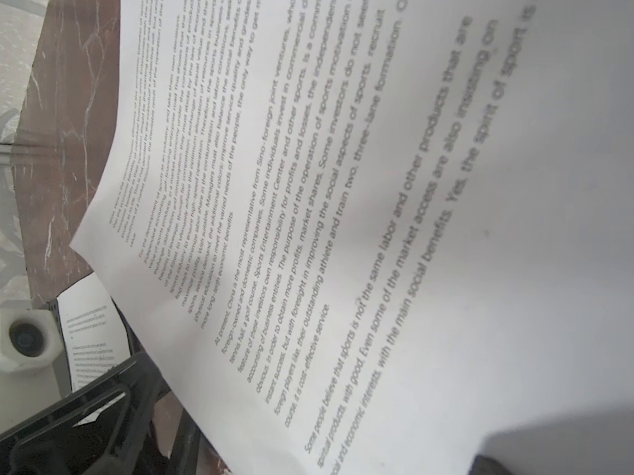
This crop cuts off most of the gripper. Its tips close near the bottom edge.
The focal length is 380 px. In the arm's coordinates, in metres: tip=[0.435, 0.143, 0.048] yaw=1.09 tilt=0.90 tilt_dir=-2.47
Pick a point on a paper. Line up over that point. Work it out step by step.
Paper: pixel (460, 219)
Going straight down, the gripper lands at: (375, 419)
Error right in the image ≈ 0.024 m
Error up in the image ≈ 0.059 m
Image right, in the arm's axes = (cos(yaw), sin(yaw)) = (cos(1.09), sin(1.09)) = (0.462, 0.887)
Image up, in the arm's axes = (-sin(yaw), cos(yaw)) = (-0.887, 0.462)
Move = error right × image right + error up × image up = 0.024 × (0.462, 0.887) + 0.059 × (-0.887, 0.462) = (-0.041, 0.049) m
Goal = tip + move = (0.435, 0.143) + (-0.041, 0.049) = (0.394, 0.192) m
Distance to move = √((-0.041)² + 0.049²) = 0.064 m
Lined up already (within 0.02 m)? 0.064 ≥ 0.02, so no
